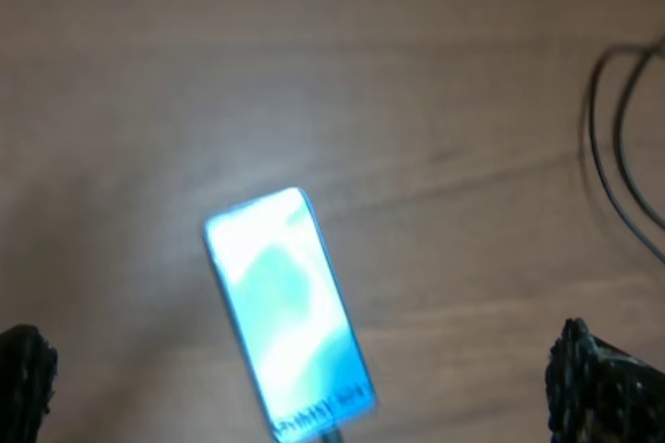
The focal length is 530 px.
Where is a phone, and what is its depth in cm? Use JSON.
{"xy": [279, 287], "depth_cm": 35.9}
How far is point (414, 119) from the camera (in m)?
0.417
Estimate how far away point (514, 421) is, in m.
0.398
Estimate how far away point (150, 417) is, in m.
0.331
